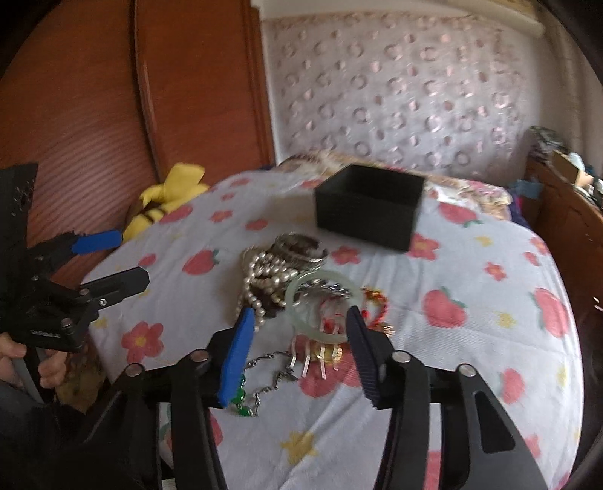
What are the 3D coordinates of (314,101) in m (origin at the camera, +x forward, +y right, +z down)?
(1.836, 0.131, -1.424)

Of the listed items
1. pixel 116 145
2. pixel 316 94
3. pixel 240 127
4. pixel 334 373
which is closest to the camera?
pixel 334 373

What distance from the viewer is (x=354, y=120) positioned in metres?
1.799

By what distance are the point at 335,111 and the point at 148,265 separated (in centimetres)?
209.4

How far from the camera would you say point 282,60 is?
5.439 feet

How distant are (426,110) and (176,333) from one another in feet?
6.999

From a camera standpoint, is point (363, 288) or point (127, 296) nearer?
point (127, 296)

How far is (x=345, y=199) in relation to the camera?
25.4 cm

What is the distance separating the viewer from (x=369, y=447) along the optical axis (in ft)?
0.348

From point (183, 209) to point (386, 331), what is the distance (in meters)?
0.416

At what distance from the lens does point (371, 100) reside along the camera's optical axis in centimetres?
161.6

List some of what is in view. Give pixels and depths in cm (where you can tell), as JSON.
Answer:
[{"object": "pale green jade bangle", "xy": [313, 307]}, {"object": "silver cuff bracelet", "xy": [298, 247]}, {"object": "yellow plush toy", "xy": [170, 196], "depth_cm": 65.6}, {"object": "open black box", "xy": [368, 204], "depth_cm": 24.3}]

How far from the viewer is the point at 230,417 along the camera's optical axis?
130 millimetres

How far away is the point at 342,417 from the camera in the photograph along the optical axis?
0.127 meters

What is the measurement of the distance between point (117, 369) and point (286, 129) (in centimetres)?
242.0

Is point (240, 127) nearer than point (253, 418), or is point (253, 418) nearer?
point (253, 418)

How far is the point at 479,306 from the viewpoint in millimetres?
178

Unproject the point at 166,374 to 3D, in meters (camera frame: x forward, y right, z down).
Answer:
(0.066, -0.049, 0.044)
